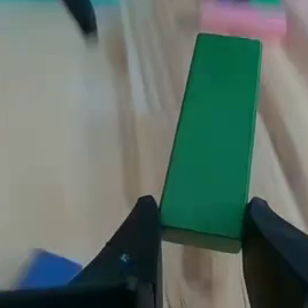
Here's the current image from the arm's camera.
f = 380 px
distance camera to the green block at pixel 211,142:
11 cm
